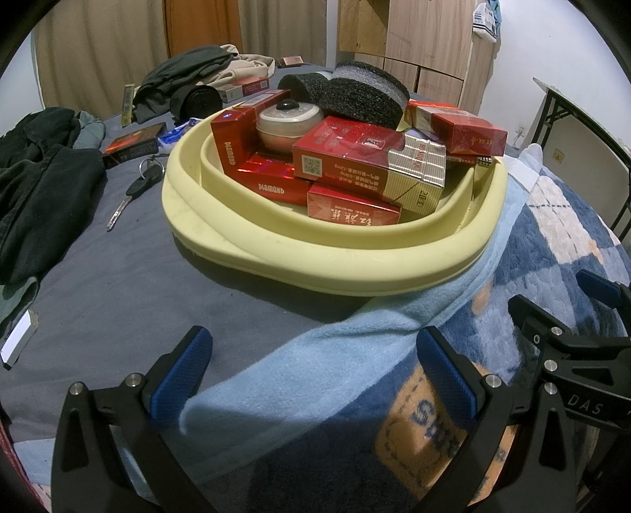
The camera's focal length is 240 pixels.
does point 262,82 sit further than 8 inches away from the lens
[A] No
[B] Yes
B

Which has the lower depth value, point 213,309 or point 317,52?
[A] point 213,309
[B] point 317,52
A

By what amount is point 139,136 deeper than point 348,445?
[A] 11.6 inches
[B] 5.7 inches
B

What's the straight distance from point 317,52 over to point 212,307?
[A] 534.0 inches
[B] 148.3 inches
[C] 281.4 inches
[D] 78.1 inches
D

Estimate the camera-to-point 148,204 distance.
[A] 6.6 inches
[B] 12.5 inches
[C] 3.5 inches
A

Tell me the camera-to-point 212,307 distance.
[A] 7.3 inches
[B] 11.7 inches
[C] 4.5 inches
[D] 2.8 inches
C

